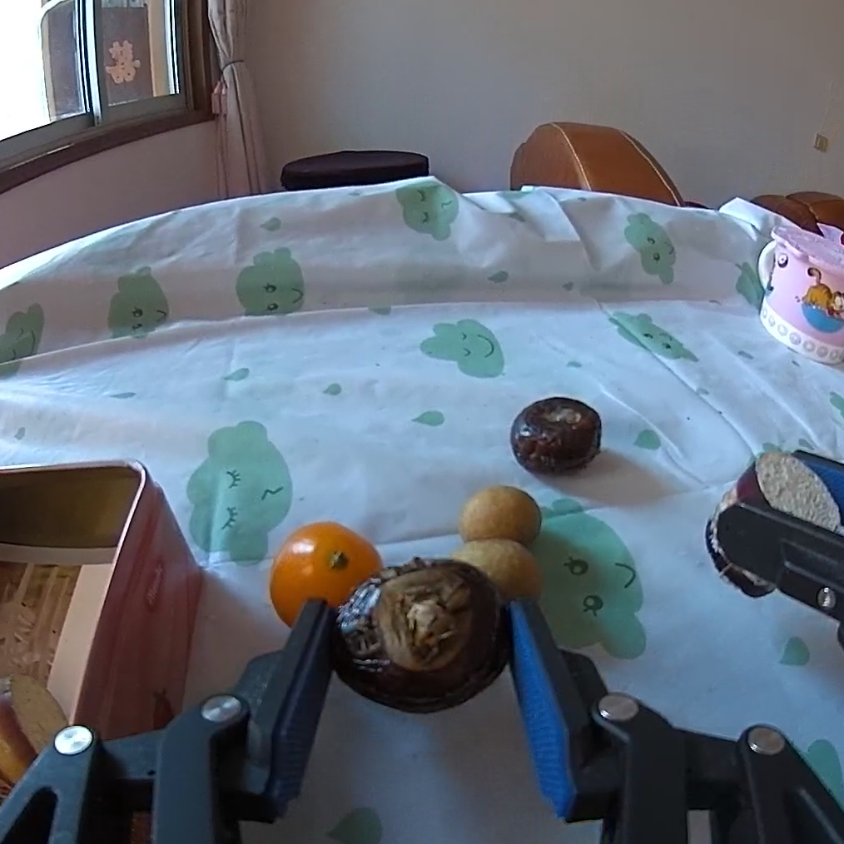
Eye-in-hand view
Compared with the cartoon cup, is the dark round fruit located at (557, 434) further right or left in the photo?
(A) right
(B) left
(B)
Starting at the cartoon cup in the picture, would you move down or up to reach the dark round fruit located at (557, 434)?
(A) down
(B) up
(A)
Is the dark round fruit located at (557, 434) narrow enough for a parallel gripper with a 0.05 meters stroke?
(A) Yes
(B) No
(A)
